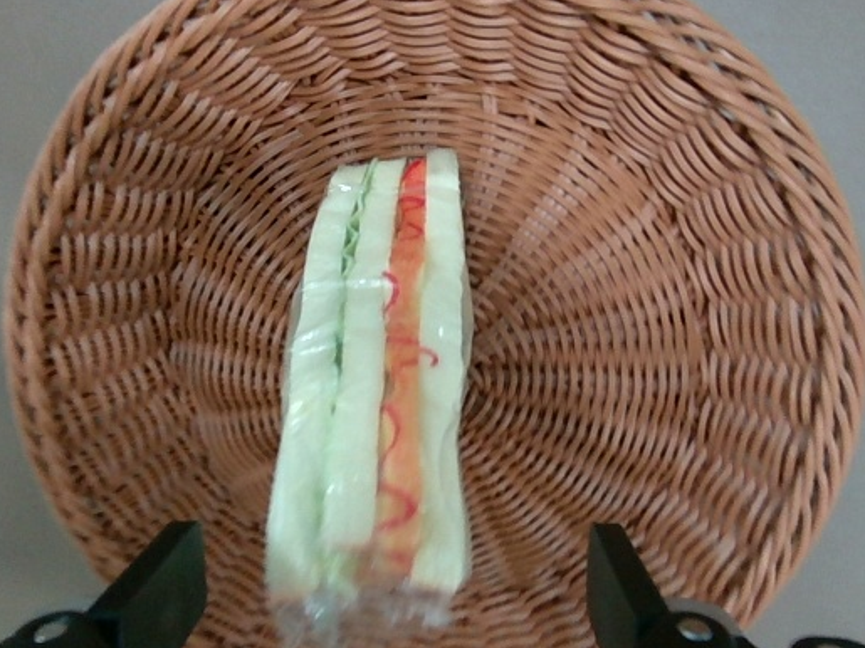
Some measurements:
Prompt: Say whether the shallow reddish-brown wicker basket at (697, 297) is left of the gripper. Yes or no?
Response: No.

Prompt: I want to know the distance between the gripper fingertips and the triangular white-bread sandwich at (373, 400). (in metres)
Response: 0.034 m.

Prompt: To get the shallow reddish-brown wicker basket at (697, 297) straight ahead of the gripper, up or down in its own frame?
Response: Up.

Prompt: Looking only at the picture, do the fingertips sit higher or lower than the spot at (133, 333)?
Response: Lower.

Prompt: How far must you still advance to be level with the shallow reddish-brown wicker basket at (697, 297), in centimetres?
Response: 9.1 cm.

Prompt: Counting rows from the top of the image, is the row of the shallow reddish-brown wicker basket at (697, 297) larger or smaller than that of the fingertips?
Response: Smaller.

